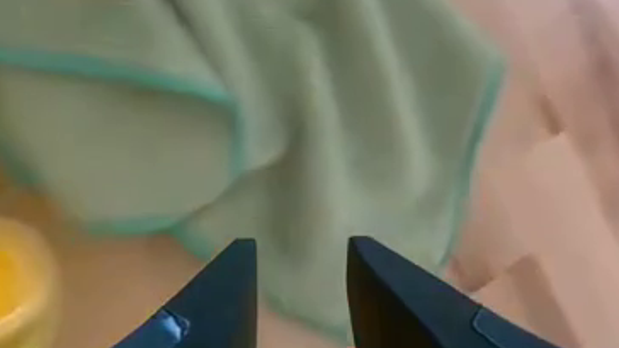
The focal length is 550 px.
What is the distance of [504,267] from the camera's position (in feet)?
0.906

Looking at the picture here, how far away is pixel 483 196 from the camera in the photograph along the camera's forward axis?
27.3 cm

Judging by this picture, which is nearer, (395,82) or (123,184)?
(123,184)

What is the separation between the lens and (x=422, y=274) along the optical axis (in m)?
0.089

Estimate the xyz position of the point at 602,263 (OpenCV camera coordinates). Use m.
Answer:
(0.149, 0.046, 0.294)

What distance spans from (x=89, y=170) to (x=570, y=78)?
0.776ft

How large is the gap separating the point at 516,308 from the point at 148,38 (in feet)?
0.702

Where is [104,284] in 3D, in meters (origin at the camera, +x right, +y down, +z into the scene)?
(-0.084, 0.045, 0.219)

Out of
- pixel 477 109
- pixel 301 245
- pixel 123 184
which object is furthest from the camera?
pixel 477 109

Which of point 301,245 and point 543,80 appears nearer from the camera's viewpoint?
point 301,245

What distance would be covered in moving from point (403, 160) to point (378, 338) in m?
0.178

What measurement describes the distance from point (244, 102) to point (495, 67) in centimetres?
12.6

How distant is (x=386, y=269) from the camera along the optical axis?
90mm

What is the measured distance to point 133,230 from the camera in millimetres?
223

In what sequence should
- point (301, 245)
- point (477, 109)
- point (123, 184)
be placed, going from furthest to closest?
point (477, 109) → point (301, 245) → point (123, 184)

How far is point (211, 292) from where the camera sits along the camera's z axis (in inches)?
3.02

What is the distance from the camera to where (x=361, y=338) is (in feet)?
0.316

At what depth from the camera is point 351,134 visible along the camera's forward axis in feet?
0.829

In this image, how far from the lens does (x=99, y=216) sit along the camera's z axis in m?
0.219

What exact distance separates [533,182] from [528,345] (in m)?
0.231

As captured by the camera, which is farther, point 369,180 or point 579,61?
point 579,61

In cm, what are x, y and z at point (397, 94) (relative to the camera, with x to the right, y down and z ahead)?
(4.0, -3.7, 26.0)

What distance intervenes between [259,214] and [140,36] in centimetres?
9.0
